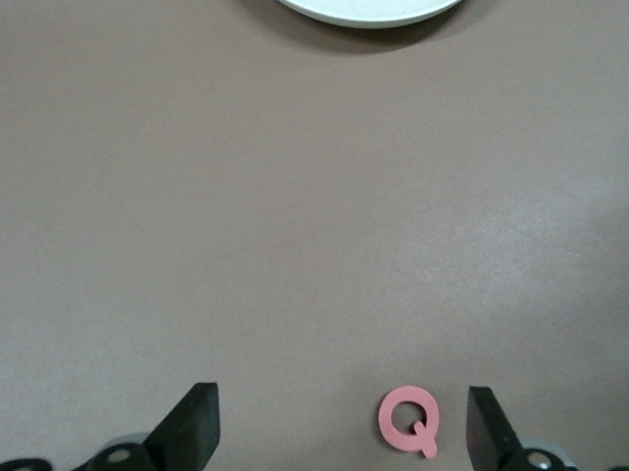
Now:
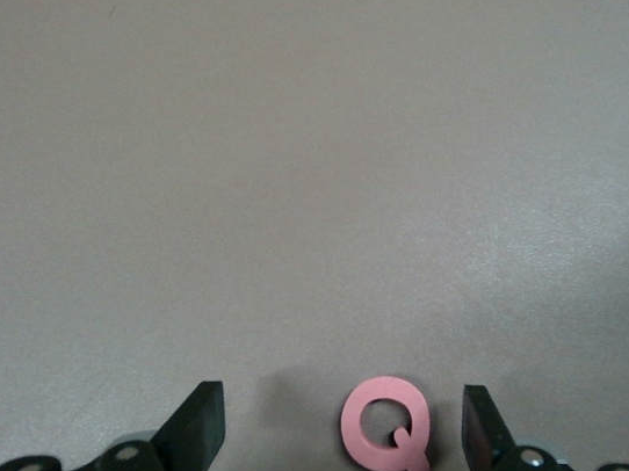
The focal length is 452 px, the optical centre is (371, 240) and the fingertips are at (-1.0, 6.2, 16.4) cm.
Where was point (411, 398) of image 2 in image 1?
[427, 402]
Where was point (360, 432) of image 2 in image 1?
[391, 422]
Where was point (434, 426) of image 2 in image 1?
[441, 421]
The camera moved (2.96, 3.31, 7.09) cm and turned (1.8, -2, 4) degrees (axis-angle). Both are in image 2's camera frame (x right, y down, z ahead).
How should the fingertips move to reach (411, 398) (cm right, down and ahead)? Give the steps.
In image 1: (427, 402)
Lens distortion: small
With the camera's turn undone = (427, 402) rotated by (-1.8, 2, -4) degrees = (456, 414)
Parallax in x = 456 - 411 = 45 px
Pixels from centre = 456 - 371 = 85 px
Depth = (focal length * move right - pixels from centre * move ahead) / parallax = (452 * 2.96 - 85 * 7.09) / 45 = (1337.92 - 602.65) / 45 = 735.27 / 45 = 16.3 cm
Right of the camera = (x - centre x) * depth / focal length = (411 - 371) * 16.3 / 452 = 1.4 cm
Down from the camera = (y - centre y) * depth / focal length = (398 - 240) * 16.3 / 452 = 5.7 cm
Offset = (right, down, depth) - fingertips = (1.4, 5.7, 16.3) - (-1.0, 6.2, 16.4) = (2.4, -0.5, -0.1) cm
Between the fingers? maybe
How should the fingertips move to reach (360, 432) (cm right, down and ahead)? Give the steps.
In image 1: (391, 422)
Lens distortion: small
With the camera's turn undone = (391, 422) rotated by (-1.8, 2, -4) degrees = (421, 437)
Parallax in x = 421 - 360 = 61 px
Pixels from centre = 421 - 371 = 50 px
Depth = (focal length * move right - pixels from centre * move ahead) / parallax = (452 * 2.96 - 50 * 7.09) / 61 = (1337.92 - 354.5) / 61 = 983.42 / 61 = 16.1 cm
Right of the camera = (x - centre x) * depth / focal length = (360 - 371) * 16.1 / 452 = -0.4 cm
Down from the camera = (y - centre y) * depth / focal length = (432 - 240) * 16.1 / 452 = 6.8 cm
Offset = (right, down, depth) - fingertips = (-0.4, 6.8, 16.1) - (-1.0, 6.2, 16.4) = (0.6, 0.6, -0.3) cm
Between the fingers? yes
